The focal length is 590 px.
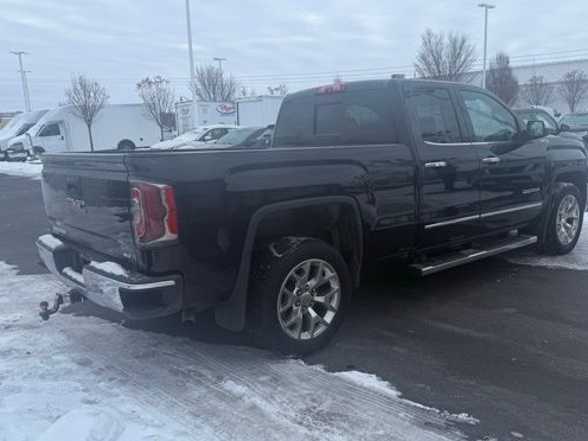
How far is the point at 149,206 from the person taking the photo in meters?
3.61

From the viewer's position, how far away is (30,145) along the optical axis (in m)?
31.1

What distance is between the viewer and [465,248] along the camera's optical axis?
5.82 meters

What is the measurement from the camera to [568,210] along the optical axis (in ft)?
23.4

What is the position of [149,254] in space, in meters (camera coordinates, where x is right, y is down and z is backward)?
(-0.89, 0.21, -3.66)

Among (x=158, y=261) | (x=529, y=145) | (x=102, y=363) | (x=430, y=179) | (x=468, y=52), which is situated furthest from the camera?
(x=468, y=52)

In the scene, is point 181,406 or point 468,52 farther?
point 468,52

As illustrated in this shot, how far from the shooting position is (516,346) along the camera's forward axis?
4.43 meters

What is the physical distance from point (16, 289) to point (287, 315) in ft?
12.1

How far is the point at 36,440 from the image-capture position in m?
3.18

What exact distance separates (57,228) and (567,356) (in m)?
4.12

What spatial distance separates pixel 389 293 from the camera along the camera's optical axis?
595 centimetres

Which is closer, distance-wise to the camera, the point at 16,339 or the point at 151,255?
the point at 151,255

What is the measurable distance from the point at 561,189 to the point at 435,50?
27.9m

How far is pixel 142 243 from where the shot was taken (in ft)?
12.0

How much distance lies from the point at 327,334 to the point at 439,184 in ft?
5.74

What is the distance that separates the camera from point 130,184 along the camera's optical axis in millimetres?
3708

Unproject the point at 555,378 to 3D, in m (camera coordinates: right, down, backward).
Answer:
(1.75, 1.06, -3.88)

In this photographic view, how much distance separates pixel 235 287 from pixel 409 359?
4.57 feet

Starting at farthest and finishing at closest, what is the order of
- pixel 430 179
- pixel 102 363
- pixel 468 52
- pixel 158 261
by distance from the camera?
pixel 468 52 → pixel 430 179 → pixel 102 363 → pixel 158 261

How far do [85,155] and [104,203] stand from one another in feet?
1.65

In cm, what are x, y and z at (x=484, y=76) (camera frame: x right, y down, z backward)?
(1157, -875, -3577)

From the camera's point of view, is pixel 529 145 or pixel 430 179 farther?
pixel 529 145
